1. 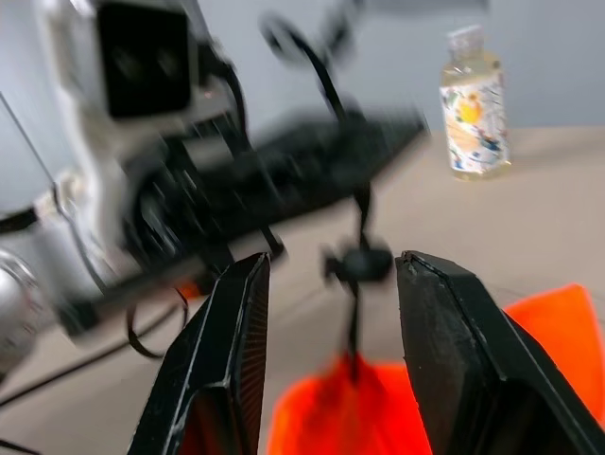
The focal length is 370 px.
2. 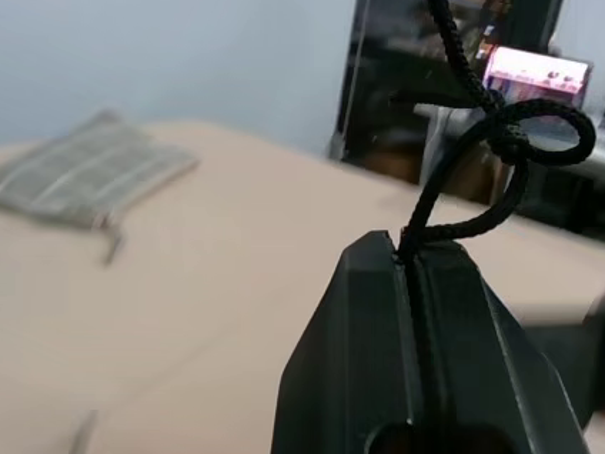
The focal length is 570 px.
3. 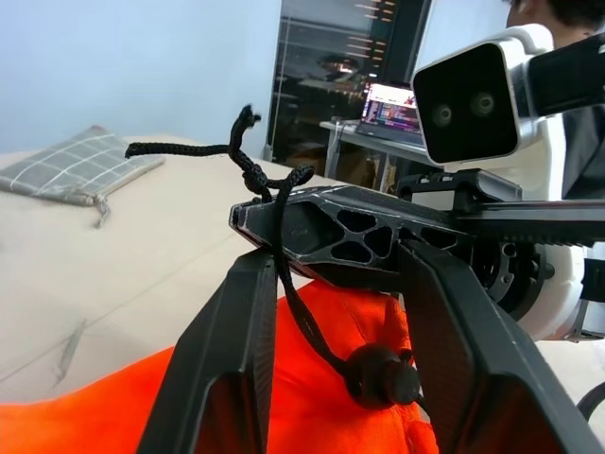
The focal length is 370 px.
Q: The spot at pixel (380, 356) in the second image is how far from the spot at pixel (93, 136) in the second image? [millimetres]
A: about 569 millimeters
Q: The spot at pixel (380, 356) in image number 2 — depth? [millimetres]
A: about 64 millimeters
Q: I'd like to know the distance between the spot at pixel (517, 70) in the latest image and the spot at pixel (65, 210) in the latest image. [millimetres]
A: about 445 millimeters
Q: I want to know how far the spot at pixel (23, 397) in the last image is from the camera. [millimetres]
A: about 197 millimeters
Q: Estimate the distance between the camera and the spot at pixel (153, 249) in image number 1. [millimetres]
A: about 136 millimeters
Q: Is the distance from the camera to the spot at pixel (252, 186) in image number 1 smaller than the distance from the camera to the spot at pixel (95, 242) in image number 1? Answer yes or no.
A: yes
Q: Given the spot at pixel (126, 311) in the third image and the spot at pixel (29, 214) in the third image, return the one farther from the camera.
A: the spot at pixel (29, 214) in the third image
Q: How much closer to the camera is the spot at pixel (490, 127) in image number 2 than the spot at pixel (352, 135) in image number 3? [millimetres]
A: 1218 millimeters
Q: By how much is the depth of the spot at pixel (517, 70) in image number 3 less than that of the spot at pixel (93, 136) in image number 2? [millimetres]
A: 458 millimeters
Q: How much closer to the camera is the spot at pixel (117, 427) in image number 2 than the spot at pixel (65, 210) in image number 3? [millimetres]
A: 143 millimeters
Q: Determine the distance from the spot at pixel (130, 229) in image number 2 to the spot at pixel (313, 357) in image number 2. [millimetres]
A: about 432 millimeters
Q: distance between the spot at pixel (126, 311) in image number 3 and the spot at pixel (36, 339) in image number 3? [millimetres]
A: about 56 millimeters
